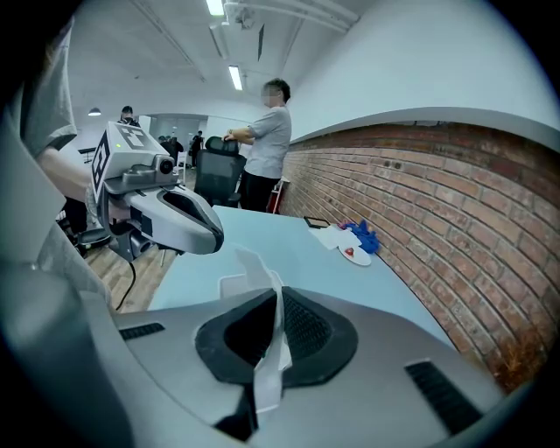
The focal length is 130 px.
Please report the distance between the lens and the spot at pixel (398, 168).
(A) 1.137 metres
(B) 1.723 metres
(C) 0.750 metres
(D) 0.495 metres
(D)

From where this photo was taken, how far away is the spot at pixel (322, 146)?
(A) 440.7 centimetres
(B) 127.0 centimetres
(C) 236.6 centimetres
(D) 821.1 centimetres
(B)

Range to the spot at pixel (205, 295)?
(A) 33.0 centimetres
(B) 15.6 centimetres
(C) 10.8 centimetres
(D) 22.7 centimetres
(D)

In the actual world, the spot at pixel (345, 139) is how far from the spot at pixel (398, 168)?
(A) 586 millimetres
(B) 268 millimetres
(A)

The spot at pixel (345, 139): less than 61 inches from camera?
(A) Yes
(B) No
(A)

